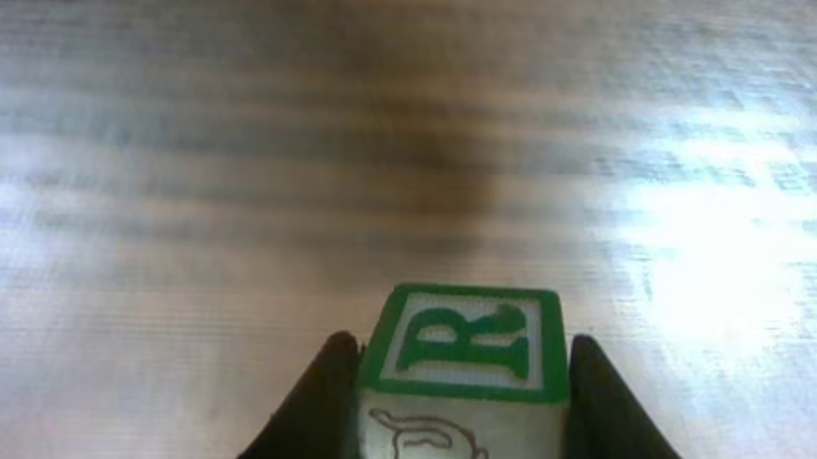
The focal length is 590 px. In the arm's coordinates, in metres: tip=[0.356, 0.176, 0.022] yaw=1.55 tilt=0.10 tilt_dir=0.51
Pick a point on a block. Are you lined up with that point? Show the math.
Block: pixel (465, 345)
Where the gripper would land: (454, 249)
Offset right in the picture ≈ 0.001 m
Offset up in the picture ≈ 0.012 m, after correcting for the viewing angle (in raw pixels, the point is below the landing spot)
Picture right, in the arm's axes = (cos(yaw), sin(yaw)) = (cos(1.55), sin(1.55)) = (0.021, 1.000)
Picture up, in the arm's axes = (-sin(yaw), cos(yaw)) = (-1.000, 0.021)
Move = offset right × picture right + offset up × picture up = 0.001 × (0.021, 1.000) + 0.012 × (-1.000, 0.021) = (-0.012, 0.001) m
New position = tip + move = (0.356, 0.176) + (-0.012, 0.001) = (0.344, 0.177) m
Length of the move = √((-0.012)² + 0.001²) = 0.012 m
Lined up (within 0.02 m)? 0.012 < 0.02, so yes
